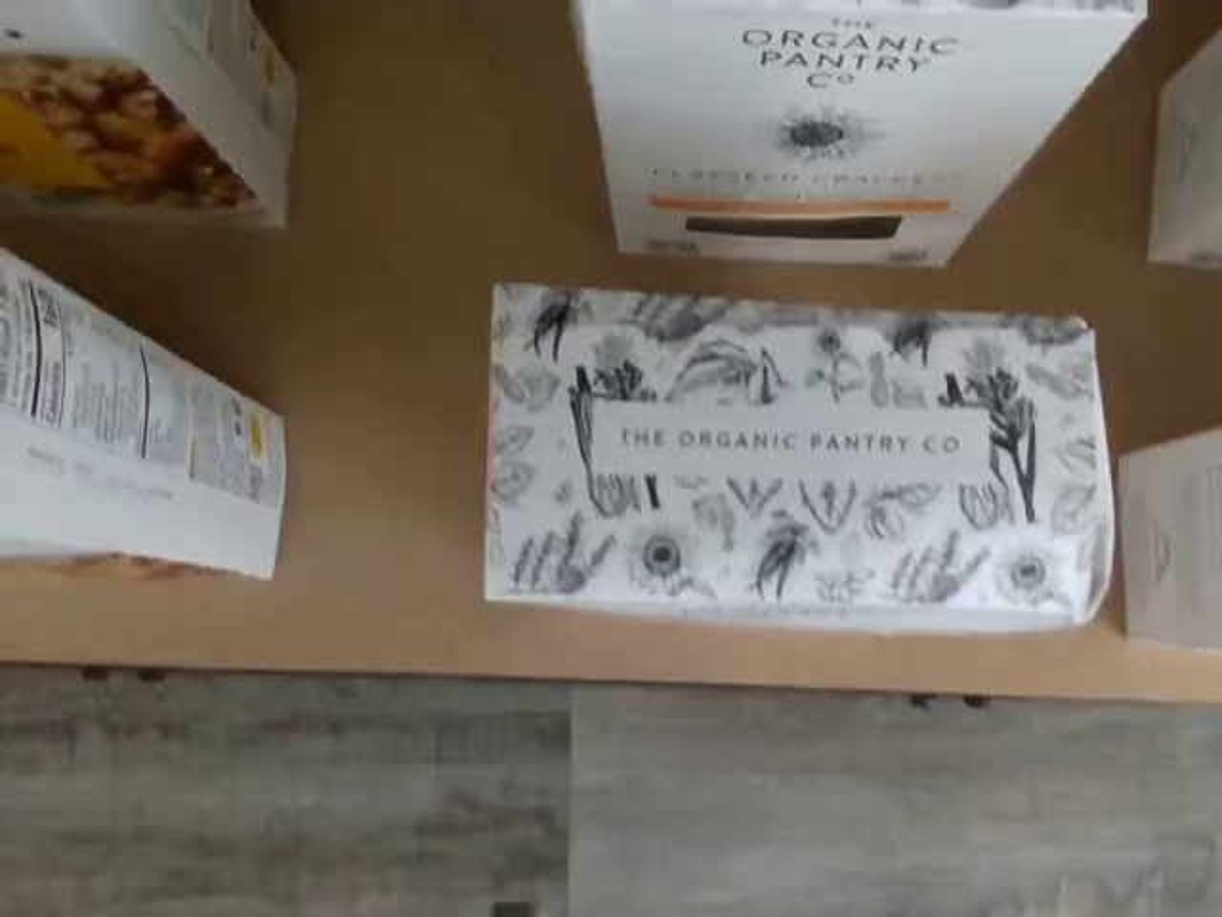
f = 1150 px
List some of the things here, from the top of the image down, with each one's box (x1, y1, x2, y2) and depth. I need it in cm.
1. white patterned box: [575, 0, 1146, 266], 30.5 cm
2. white patterned box: [485, 285, 1113, 632], 22.5 cm

